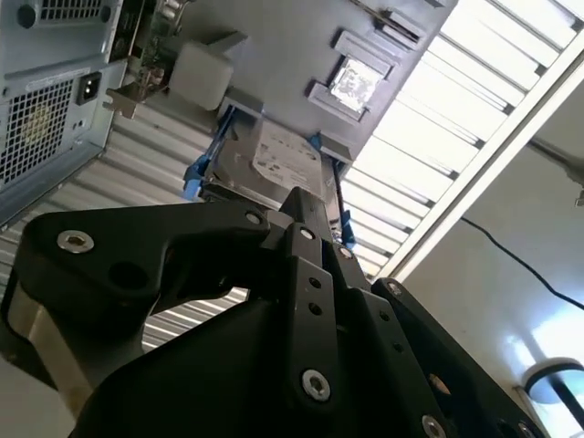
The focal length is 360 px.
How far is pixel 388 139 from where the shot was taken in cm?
36.4

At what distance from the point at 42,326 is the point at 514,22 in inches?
15.32

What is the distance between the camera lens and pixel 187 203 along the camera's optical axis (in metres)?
0.10

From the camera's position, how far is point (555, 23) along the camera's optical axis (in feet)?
1.01

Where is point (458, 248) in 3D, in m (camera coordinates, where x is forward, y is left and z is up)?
(1.321, -0.615, -0.112)

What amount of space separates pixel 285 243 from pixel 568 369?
2256 mm

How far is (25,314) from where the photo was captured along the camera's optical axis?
0.07 metres

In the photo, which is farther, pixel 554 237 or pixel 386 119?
pixel 554 237

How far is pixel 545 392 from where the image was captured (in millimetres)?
1859

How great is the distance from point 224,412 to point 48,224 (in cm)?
5.0

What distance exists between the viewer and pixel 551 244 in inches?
41.26

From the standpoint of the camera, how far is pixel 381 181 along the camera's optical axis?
0.39m

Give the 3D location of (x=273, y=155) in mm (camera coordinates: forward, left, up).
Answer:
(282, 14, 49)

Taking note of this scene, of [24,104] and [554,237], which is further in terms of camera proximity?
[554,237]

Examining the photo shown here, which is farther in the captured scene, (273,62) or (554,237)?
(554,237)

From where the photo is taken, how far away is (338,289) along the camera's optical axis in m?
0.10

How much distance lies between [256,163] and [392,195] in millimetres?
196
